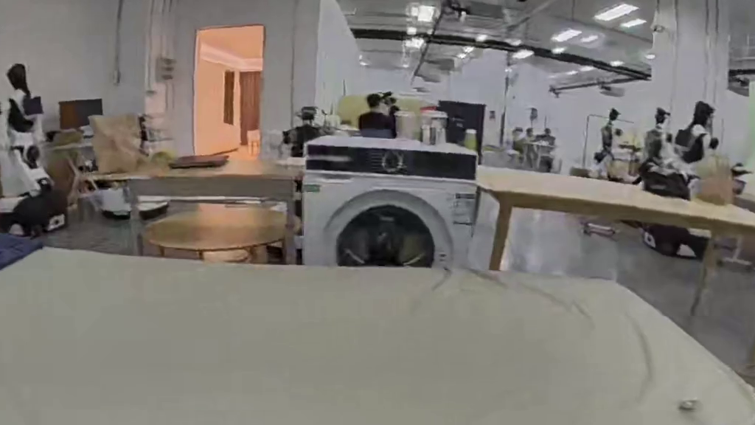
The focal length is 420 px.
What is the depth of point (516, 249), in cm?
351.0
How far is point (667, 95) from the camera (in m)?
4.868
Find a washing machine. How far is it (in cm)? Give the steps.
Pixel: (380, 199)
Endpoints: (302, 200), (476, 203)
Span in pixels = sqrt((476 - 302)^2 + (203 - 200)^2) = 174 px
Physical span ≈ 58.4 cm
Depth = focal length * physical span / span in pixels = 420 * 58.4 / 174 = 141.0 cm
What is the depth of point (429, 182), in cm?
134.7
